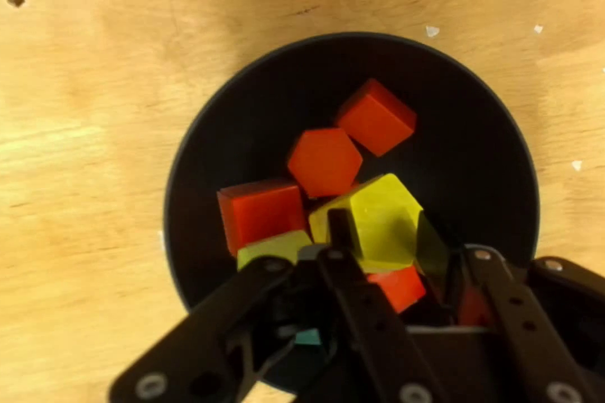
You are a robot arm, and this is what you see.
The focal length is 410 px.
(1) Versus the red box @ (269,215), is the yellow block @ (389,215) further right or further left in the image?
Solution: right
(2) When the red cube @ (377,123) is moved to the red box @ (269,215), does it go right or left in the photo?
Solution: left
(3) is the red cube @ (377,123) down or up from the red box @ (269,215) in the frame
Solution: up
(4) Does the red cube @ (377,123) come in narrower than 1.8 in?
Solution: yes
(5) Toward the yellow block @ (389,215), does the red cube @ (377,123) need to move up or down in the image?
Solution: down
